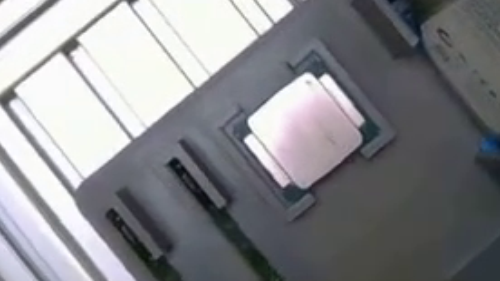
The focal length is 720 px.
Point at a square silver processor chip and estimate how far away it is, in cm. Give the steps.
Pixel: (305, 129)
Opposite edges: (263, 165), (346, 98)
Apparent span = √((346 − 263)² + (165 − 98)²) = 107 px
Real span ≈ 4.8 cm
Distance from the camera = focal length × real span ÷ apparent span = 720 × 4.8 ÷ 107 = 32.3 cm
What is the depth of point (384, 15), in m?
0.298
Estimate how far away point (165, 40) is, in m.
0.348
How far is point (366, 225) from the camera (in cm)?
33.5
